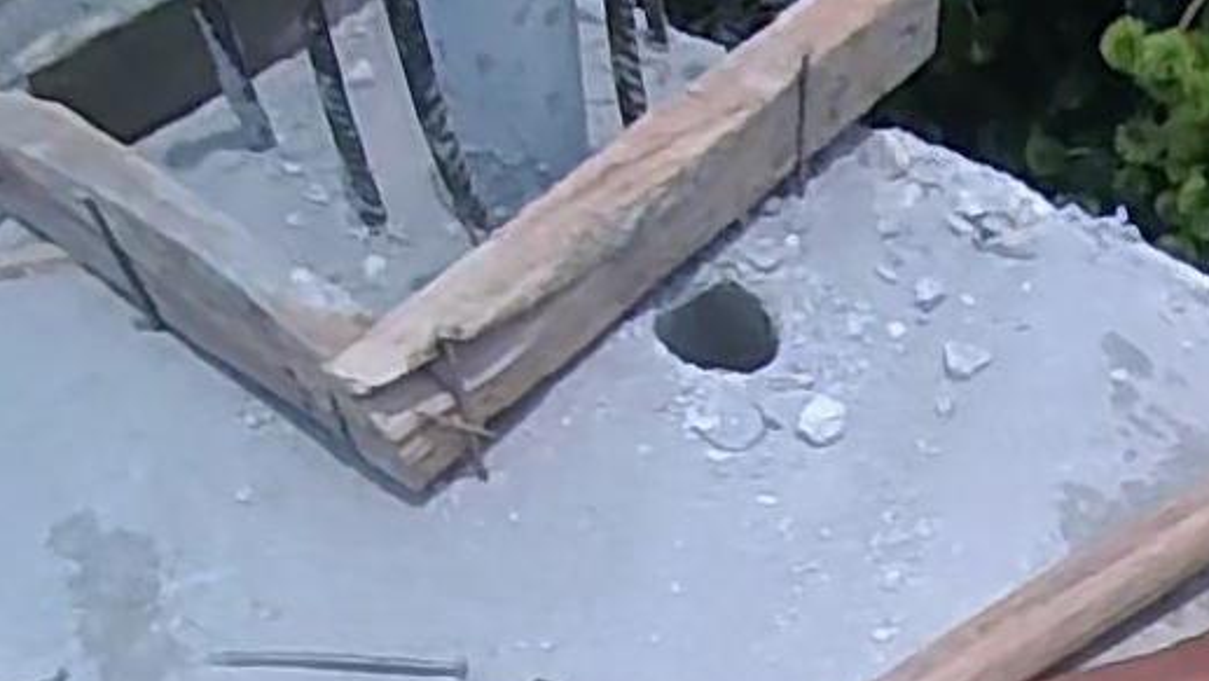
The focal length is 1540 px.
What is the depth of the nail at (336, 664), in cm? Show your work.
Edge pixels: (206, 656), (468, 669)
True span ≈ 10.6 cm
Span in pixels = sqrt((468 - 206)^2 + (669 - 656)^2) = 262 px
Distance from the camera = focal length * true span / span in pixels = 1540 * 10.6 / 262 = 62.3 cm
